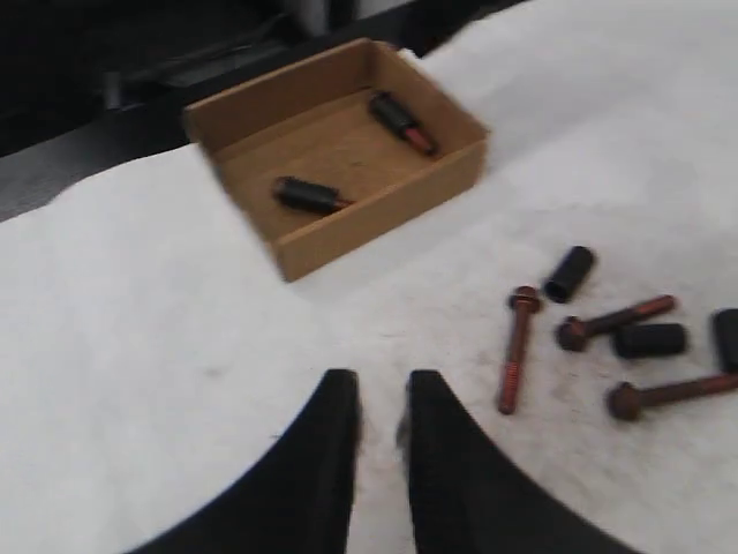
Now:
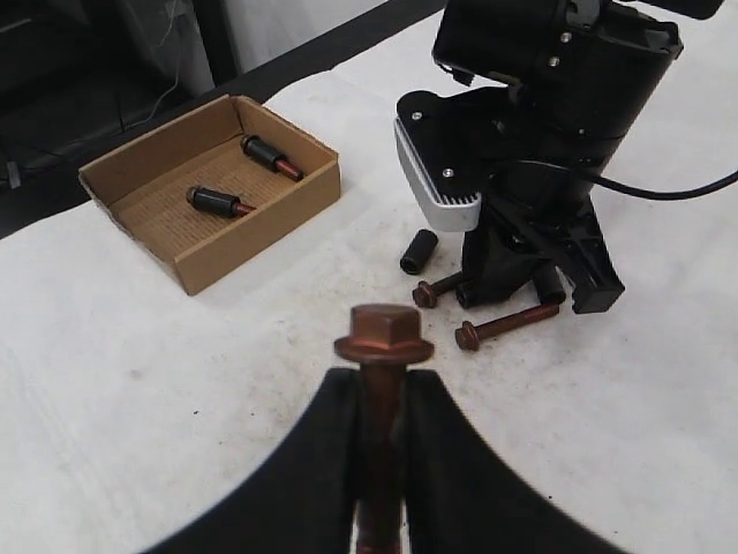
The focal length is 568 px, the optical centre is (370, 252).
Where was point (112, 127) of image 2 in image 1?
[222, 47]
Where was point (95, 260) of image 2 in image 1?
[189, 216]
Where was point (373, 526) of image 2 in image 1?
moved
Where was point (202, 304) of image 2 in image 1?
[300, 296]
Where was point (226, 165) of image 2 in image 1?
[346, 123]
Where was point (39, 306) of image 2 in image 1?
[123, 261]
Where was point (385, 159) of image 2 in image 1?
[537, 144]
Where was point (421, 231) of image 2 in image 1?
[576, 248]
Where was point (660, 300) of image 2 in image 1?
out of view
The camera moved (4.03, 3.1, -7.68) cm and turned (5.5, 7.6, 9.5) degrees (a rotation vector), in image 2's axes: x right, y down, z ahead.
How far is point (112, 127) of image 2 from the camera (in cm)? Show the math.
Match in image 1: (222, 47)
Lens distortion: small
With the camera's turn undone = (222, 47) rotated by (-5.5, -7.6, -9.5) degrees = (115, 132)
Disparity in y = 132 - 127 = 5 px, too small to triangulate
Depth by eye ≈ 179.5 cm
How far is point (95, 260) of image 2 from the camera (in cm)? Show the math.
Match in image 1: (189, 216)
Lens distortion: small
With the camera's turn undone = (189, 216) rotated by (-5.5, -7.6, -9.5) degrees = (103, 308)
Disparity in y = 308 - 260 = 48 px
Pixels from centre = 308 - 252 = 56 px
Depth = (focal length × move down - pixels from centre × move ahead) / disparity = (568 × 3.1 - 56 × (-7.68)) / 48 = (1760.8 - (-430.08)) / 48 = 2190.88 / 48 = 45.6 cm
